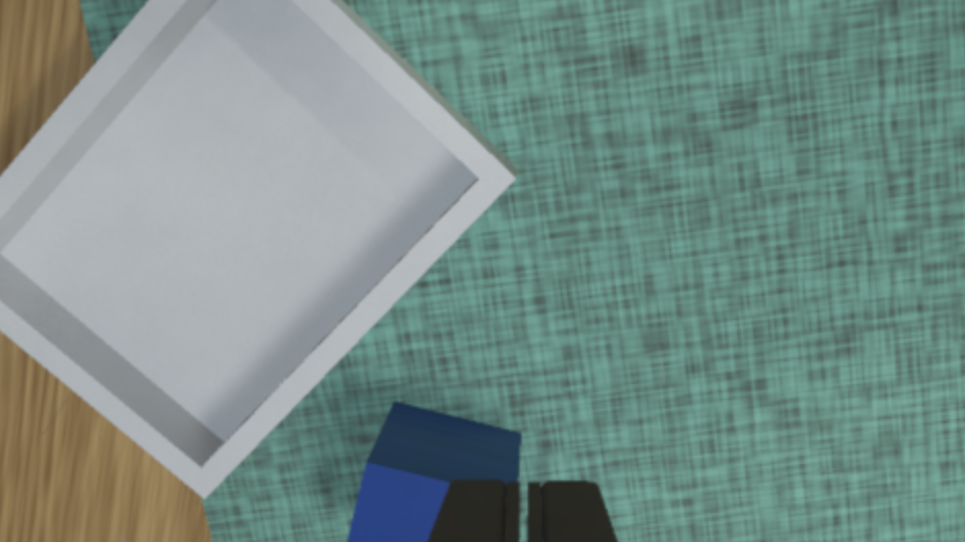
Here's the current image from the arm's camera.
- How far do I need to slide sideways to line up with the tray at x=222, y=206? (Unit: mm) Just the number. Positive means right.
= -78
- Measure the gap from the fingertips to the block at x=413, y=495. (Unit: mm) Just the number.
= 97
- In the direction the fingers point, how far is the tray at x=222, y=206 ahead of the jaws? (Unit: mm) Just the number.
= 116
